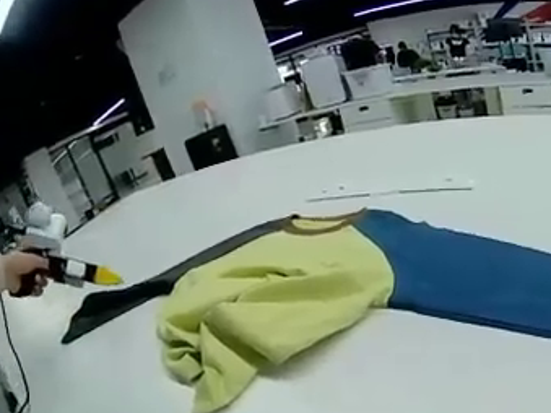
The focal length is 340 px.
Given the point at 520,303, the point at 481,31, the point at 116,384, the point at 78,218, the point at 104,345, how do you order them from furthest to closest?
the point at 78,218 > the point at 481,31 > the point at 104,345 > the point at 116,384 > the point at 520,303

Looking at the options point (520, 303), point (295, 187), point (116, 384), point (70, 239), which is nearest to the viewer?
point (520, 303)

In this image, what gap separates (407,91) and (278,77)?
164.2 cm

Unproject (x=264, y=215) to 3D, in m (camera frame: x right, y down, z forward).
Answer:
(-0.021, 0.017, 0.637)

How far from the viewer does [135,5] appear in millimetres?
2958

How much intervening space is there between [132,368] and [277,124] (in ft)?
8.766

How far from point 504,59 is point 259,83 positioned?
3.936 metres

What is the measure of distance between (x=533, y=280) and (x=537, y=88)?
6.975 feet

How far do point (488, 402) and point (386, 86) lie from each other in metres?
2.433

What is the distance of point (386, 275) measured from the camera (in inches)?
12.43

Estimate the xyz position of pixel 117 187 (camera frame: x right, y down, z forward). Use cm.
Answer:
(-268.2, -41.5, 543.2)

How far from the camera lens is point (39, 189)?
494.5 centimetres

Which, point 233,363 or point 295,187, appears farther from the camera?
point 295,187

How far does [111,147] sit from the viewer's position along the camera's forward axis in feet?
17.794

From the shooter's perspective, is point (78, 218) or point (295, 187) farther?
point (78, 218)

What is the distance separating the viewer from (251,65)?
10.552 feet

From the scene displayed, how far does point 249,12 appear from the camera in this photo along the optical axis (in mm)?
3311

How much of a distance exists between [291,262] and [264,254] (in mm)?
71

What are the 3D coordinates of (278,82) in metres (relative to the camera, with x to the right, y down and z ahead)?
(0.013, -1.332, 3.483)

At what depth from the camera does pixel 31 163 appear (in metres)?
4.864

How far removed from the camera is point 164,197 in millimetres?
1241

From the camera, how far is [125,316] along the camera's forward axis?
45.1cm

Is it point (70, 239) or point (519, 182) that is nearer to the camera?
point (519, 182)
